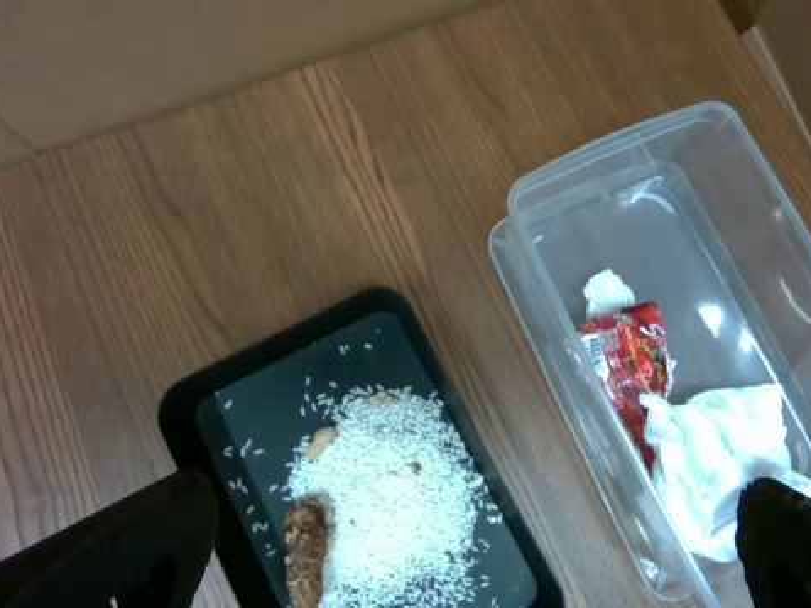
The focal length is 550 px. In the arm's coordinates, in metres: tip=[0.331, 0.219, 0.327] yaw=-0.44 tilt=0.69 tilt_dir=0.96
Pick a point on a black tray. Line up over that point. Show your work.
Black tray: at (235, 404)
Spot straight below the gripper: (415, 446)
Offset right in the image ≈ -0.133 m
Offset up in the image ≈ 0.028 m
Image right, in the arm's axes = (cos(yaw), sin(yaw)) = (cos(-0.44), sin(-0.44)) = (0.905, -0.426)
Image up, in the arm's axes = (-sin(yaw), cos(yaw)) = (0.426, 0.905)
Move = offset right × image right + offset up × image up = -0.133 × (0.905, -0.426) + 0.028 × (0.426, 0.905) = (-0.108, 0.082) m
Goal = tip + move = (0.331, 0.219) + (-0.108, 0.082) = (0.223, 0.301) m
Distance to move = √((-0.108)² + 0.082²) = 0.136 m
Lined up already (within 0.02 m)? 0.136 ≥ 0.02, so no
